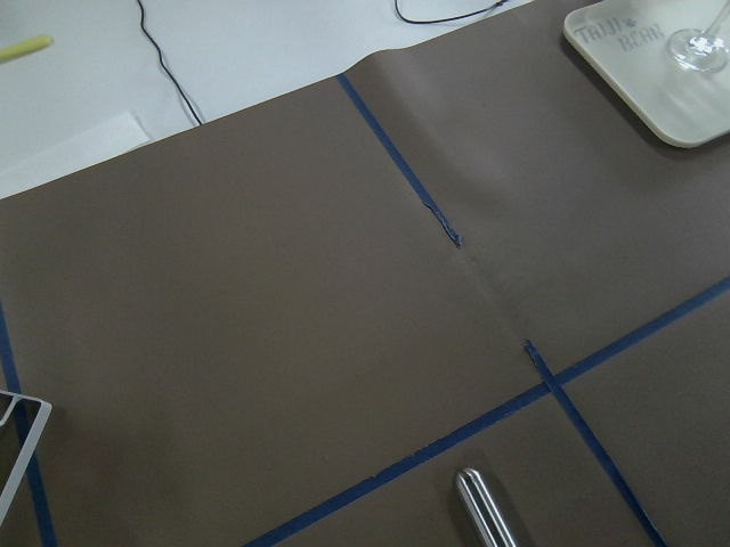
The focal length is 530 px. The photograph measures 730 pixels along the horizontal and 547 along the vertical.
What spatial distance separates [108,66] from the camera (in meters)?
0.739

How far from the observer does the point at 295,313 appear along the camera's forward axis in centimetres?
46.9

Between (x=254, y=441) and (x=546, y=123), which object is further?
(x=546, y=123)

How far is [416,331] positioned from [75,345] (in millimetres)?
293

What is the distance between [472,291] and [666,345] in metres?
0.172

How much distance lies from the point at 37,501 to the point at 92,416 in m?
0.071

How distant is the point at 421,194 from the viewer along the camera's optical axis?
1.730 ft

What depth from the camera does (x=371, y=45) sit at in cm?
76.9

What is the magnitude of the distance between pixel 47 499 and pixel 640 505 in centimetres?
45.1

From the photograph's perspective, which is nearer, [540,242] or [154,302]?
[154,302]

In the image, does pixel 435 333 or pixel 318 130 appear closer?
pixel 435 333

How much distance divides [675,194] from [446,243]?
0.243 metres

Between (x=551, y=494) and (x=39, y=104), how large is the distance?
0.763 meters

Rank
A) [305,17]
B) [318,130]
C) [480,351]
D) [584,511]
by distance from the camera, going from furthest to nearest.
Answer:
[305,17] → [318,130] → [480,351] → [584,511]

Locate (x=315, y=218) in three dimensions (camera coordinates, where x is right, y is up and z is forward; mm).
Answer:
(-49, 57, 513)

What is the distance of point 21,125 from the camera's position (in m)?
0.687

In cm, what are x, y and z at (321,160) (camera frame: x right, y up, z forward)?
(-4.6, 12.0, 54.4)

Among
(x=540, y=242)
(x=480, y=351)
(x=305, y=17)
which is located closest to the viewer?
(x=480, y=351)

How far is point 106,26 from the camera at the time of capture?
2.542ft

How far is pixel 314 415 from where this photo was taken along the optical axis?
1.413ft

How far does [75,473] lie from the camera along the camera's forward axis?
1.342 feet

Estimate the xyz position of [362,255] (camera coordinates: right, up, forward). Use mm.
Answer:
(-3, 19, 495)

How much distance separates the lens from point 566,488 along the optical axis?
0.408m
